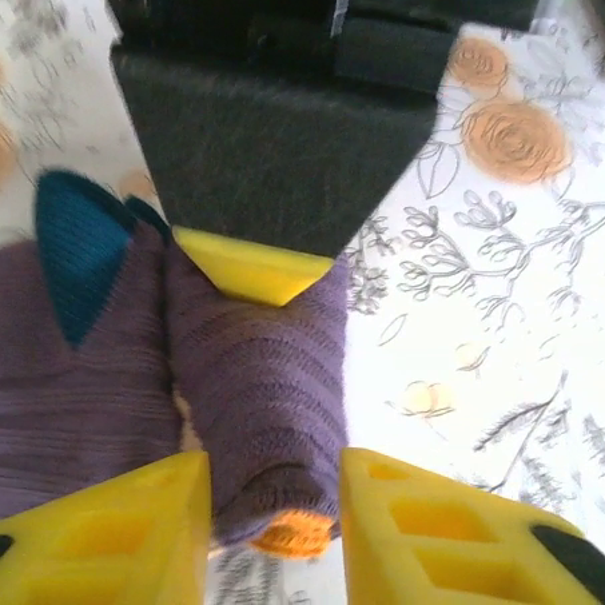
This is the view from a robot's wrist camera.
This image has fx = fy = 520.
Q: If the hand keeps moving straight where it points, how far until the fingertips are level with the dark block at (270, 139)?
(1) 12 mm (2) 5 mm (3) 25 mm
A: 3
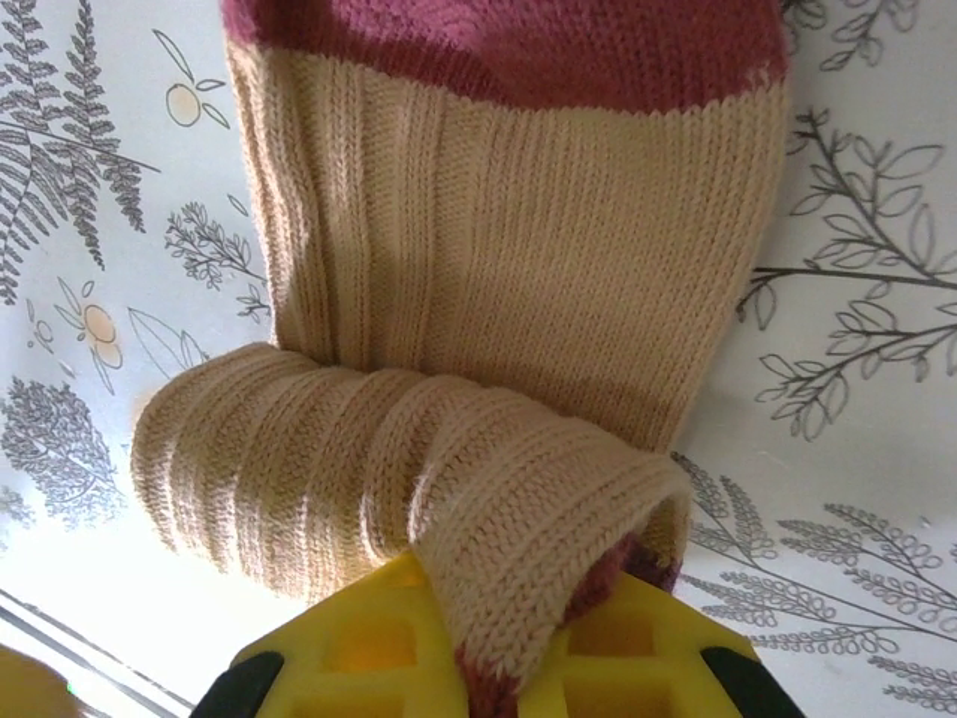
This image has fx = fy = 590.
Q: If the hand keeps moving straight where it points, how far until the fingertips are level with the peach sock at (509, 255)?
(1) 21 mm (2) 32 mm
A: 1
